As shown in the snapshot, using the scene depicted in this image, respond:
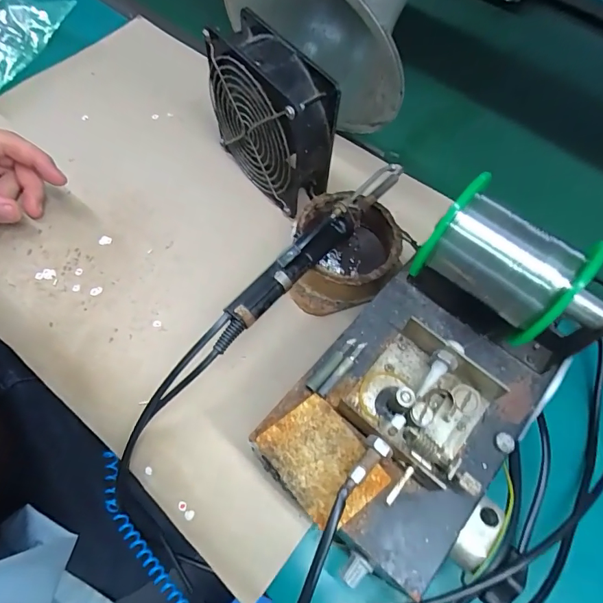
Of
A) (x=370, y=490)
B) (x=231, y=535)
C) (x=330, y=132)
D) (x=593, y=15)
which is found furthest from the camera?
(x=593, y=15)

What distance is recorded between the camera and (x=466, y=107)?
438 millimetres

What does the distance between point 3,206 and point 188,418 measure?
0.769 ft

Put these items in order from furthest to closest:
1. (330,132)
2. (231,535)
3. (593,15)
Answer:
(593,15), (330,132), (231,535)

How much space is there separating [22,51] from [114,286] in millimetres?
306

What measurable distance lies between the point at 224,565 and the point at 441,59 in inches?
24.98

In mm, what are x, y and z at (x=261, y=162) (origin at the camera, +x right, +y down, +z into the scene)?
(-36, -120, 356)

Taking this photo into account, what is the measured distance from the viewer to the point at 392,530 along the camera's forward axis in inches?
8.34

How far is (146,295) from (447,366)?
0.237 m

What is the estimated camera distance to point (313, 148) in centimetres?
31.4

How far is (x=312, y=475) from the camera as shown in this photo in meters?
0.215

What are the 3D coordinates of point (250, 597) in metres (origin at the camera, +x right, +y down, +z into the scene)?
(-0.032, 0.182, 0.256)

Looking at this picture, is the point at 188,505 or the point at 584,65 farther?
the point at 584,65

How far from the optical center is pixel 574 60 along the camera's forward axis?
53.2cm

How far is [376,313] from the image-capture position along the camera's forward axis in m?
0.264

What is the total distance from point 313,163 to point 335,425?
0.208 m

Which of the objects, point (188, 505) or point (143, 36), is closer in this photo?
point (188, 505)

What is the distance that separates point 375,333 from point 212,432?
0.134m

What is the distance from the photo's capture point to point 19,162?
0.339 meters

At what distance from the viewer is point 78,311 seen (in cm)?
32.6

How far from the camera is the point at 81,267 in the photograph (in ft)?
1.131

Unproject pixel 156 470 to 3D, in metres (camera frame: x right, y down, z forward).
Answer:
(-0.101, 0.117, 0.285)

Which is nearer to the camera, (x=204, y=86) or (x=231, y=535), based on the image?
(x=231, y=535)
